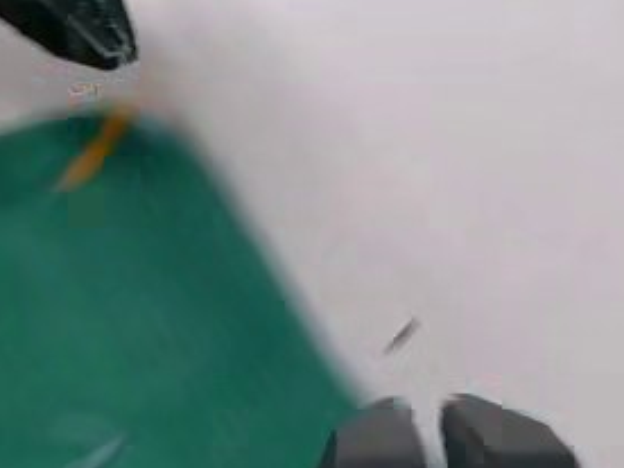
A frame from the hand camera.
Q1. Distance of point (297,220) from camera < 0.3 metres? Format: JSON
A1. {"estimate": true}

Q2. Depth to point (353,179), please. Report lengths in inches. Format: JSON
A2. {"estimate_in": 8.8}

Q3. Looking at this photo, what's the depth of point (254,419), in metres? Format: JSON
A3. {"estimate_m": 0.177}

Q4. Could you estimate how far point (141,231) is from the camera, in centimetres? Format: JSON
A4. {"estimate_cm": 21.2}

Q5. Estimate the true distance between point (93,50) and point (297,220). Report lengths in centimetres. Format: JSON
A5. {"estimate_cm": 6.9}

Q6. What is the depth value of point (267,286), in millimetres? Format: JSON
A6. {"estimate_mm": 203}

